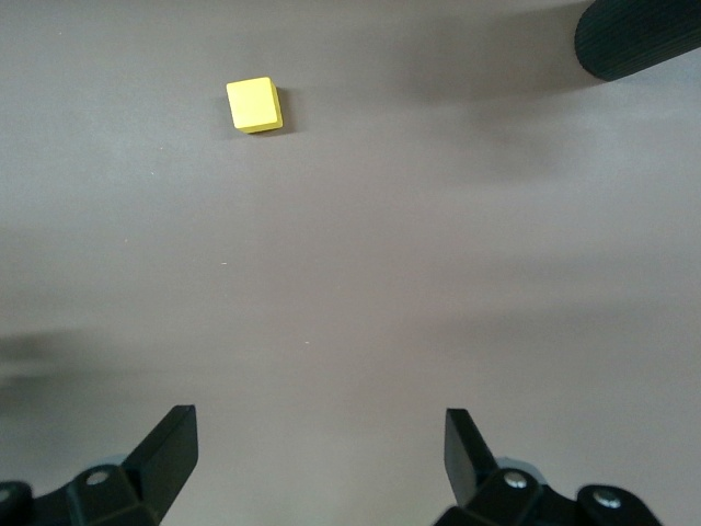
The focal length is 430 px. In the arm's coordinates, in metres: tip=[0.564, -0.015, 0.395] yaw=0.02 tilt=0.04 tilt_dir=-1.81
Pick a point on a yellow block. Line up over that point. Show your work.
Yellow block: pixel (254, 101)
Going straight down, the gripper lands at: (345, 262)
Offset right in the image ~ -0.096 m
Offset up in the image ~ 0.191 m
Image right, in the arm's axes = (cos(yaw), sin(yaw)) = (cos(0.02), sin(0.02)) = (1.000, 0.020)
Image up, in the arm's axes = (-sin(yaw), cos(yaw)) = (-0.020, 1.000)
Move = offset right * image right + offset up * image up = -0.096 * (1.000, 0.020) + 0.191 * (-0.020, 1.000) = (-0.100, 0.189) m
Target = tip + move = (0.564, -0.015) + (-0.100, 0.189) = (0.464, 0.174) m
Distance to move = sqrt((-0.100)**2 + 0.189**2) = 0.214 m
Lined up to begin with (within 0.02 m)? 0.214 >= 0.02, so no
